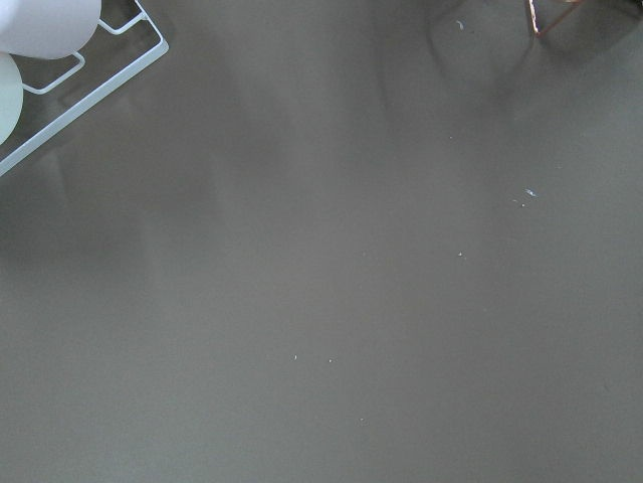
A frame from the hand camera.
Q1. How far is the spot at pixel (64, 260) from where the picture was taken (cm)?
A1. 36.3 centimetres

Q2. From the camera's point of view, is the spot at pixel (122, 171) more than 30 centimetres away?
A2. Yes

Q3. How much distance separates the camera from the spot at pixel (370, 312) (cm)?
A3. 36.5 centimetres

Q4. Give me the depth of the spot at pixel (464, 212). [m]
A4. 0.364 metres

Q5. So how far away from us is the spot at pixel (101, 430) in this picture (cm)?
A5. 36.4 centimetres

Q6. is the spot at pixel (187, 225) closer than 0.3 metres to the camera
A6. No

